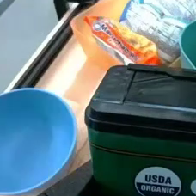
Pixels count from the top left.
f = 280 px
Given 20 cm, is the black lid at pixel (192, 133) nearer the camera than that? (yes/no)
yes

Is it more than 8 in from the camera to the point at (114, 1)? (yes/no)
yes

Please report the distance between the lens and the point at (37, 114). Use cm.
about 43.5 cm

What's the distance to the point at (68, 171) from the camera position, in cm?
about 41.3 cm

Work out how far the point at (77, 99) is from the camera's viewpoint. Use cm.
about 48.1 cm

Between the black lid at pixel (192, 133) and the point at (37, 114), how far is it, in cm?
about 38.7 cm

